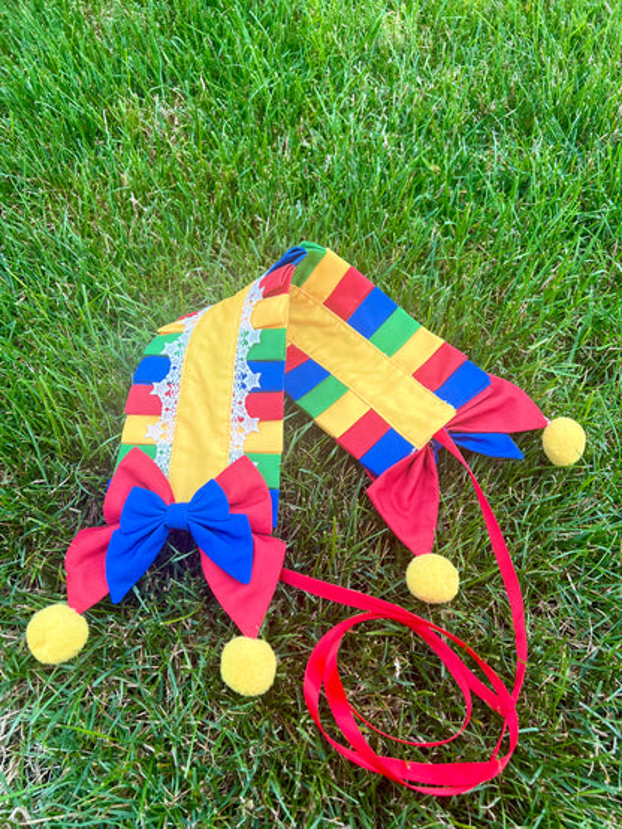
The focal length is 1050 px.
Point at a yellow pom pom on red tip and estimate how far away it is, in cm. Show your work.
Position in the image: (56, 634)
Edge pixels: (29, 649), (84, 619)
Size in pixels = sqrt((84 - 29)^2 + (649 - 619)^2) = 63 px
Real size: about 3.5 cm
Depth = focal length * real size / size in pixels = 1050 * 3.5 / 63 = 58.3 cm
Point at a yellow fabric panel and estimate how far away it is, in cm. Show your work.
Position in the image: (205, 399)
Edge pixels: (187, 499), (226, 299)
Size in pixels = sqrt((226 - 187)^2 + (499 - 299)^2) = 204 px
Real size: about 12.7 cm
Depth = focal length * real size / size in pixels = 1050 * 12.7 / 204 = 65.4 cm
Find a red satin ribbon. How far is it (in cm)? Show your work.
Position in the image: (446, 654)
Edge pixels: (413, 789), (443, 430)
Size in pixels = sqrt((443 - 413)^2 + (789 - 430)^2) = 360 px
Real size: about 20.2 cm
Depth = focal length * real size / size in pixels = 1050 * 20.2 / 360 = 58.9 cm
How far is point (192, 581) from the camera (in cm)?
62.8
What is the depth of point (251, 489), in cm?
61.3
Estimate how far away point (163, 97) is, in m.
0.851
